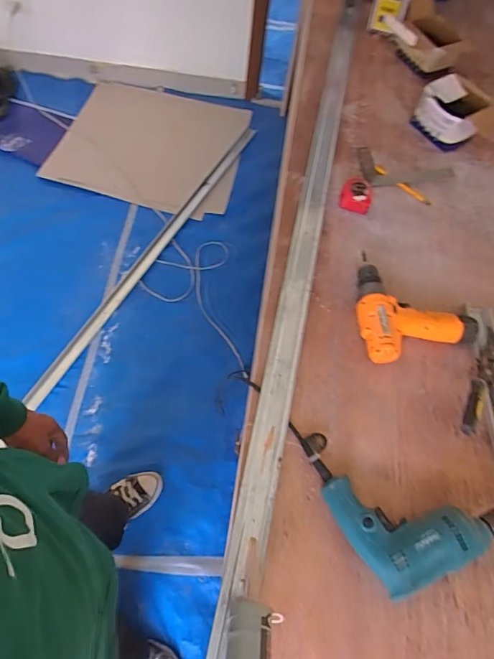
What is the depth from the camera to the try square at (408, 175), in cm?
95.6
